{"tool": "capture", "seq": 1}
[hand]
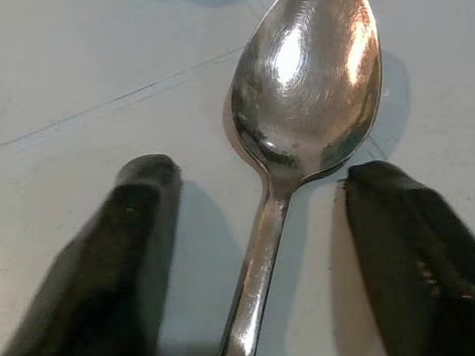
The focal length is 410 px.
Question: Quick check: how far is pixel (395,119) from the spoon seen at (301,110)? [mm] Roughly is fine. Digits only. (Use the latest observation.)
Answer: 32

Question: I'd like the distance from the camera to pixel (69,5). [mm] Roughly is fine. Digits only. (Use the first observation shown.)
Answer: 152

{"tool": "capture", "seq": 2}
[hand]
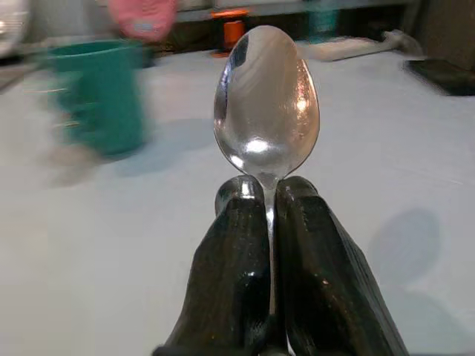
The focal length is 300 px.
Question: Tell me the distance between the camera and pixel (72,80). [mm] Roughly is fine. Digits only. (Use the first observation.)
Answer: 129

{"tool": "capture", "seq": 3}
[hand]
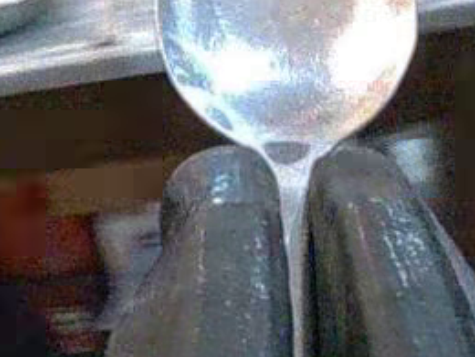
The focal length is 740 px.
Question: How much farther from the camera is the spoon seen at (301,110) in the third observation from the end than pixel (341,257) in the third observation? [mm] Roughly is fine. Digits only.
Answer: 37

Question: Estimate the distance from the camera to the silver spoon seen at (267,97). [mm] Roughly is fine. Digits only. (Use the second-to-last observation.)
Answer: 116

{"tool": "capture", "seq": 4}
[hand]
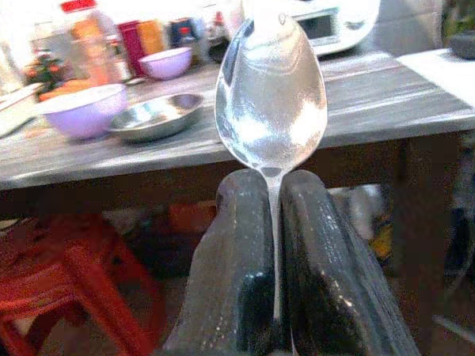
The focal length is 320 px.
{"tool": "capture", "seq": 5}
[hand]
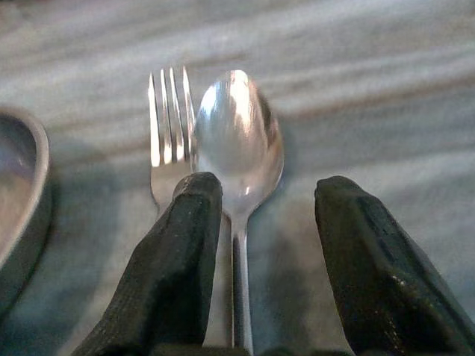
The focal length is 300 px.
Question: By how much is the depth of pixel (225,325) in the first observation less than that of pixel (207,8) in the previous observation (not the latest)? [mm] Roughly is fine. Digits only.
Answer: 815

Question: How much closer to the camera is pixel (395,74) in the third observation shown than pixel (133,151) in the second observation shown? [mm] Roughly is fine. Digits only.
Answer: 193

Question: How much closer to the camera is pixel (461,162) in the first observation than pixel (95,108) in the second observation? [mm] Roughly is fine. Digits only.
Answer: 134

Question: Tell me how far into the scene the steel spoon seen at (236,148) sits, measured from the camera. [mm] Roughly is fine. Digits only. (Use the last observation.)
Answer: 126

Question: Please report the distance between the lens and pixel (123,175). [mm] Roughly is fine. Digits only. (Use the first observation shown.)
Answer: 103

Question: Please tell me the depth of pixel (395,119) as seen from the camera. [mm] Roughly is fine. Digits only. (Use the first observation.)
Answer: 122

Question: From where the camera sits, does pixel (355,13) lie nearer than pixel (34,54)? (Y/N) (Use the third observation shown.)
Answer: Y.

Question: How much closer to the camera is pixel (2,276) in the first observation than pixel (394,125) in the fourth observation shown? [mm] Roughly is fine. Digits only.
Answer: 256

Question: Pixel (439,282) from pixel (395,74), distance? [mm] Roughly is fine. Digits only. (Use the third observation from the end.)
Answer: 52

